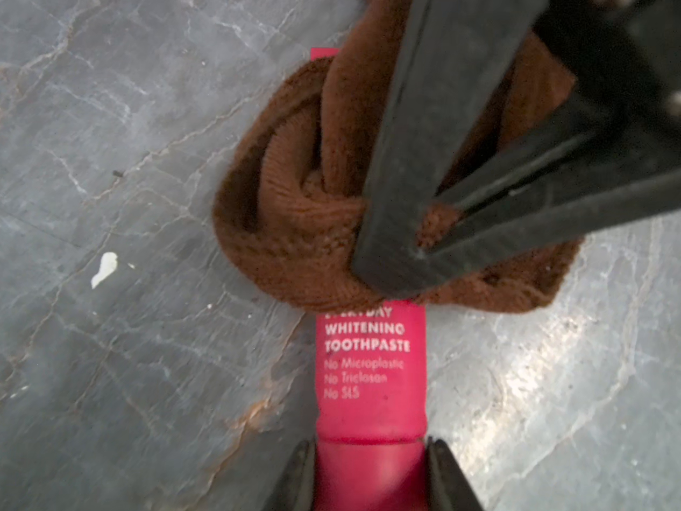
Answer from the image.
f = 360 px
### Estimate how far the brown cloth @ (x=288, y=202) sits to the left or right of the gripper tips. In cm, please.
2 centimetres to the left

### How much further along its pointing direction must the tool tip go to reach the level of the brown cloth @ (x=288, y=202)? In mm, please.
18 millimetres

